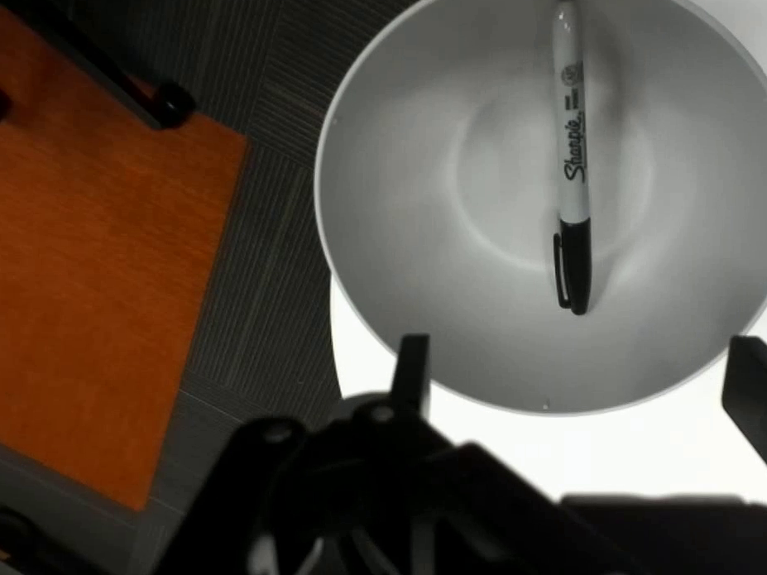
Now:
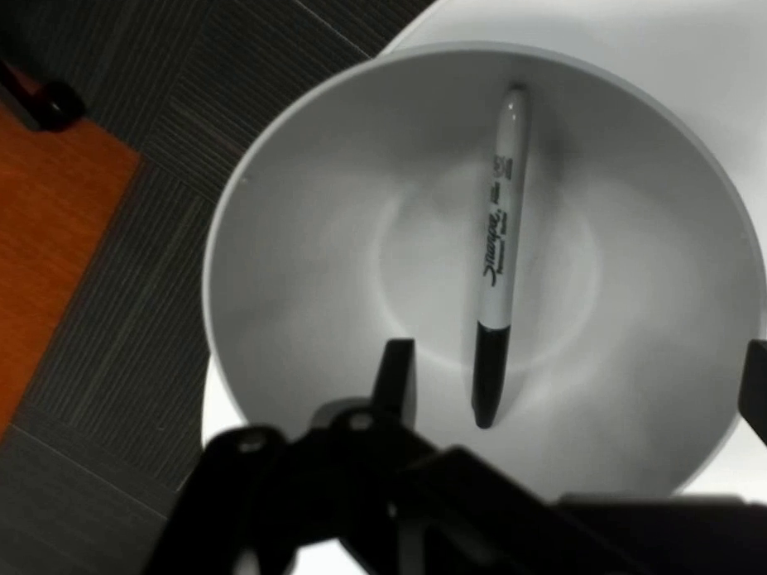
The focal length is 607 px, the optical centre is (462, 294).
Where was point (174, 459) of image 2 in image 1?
[315, 408]
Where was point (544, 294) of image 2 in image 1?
[611, 192]
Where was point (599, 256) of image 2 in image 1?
[658, 148]
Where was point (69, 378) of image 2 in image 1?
[219, 346]
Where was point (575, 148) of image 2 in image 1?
[621, 49]
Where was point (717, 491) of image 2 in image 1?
out of view
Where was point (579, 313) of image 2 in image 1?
[646, 205]
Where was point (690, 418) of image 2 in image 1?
[752, 281]
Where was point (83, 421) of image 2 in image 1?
[236, 382]
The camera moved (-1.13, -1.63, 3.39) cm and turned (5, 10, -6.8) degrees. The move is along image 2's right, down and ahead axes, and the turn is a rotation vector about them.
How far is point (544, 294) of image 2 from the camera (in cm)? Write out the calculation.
Match in image 1: (611, 192)
Lens distortion: small
Corrected for the turn = (611, 192) rotated by (-5, -10, 6.8) degrees = (509, 259)
Parallax in x = 509 - 544 = -35 px
Pixels from centre = 509 - 462 = 47 px
Depth = (focal length * move right - pixels from centre * move ahead) / parallax = (607 * (-1.13) - 47 * 3.39) / (-35) = (-685.91 - 159.33) / (-35) = -845.24 / (-35) = 24.1 cm
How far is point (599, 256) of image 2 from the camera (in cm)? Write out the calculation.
Match in image 1: (658, 148)
Lens distortion: small
Corrected for the turn = (658, 148) rotated by (-5, -10, 6.8) degrees = (556, 224)
Parallax in x = 556 - 599 = -43 px
Pixels from centre = 556 - 462 = 94 px
Depth = (focal length * move right - pixels from centre * move ahead) / parallax = (607 * (-1.13) - 94 * 3.39) / (-43) = (-685.91 - 318.66) / (-43) = -1004.57 / (-43) = 23.4 cm
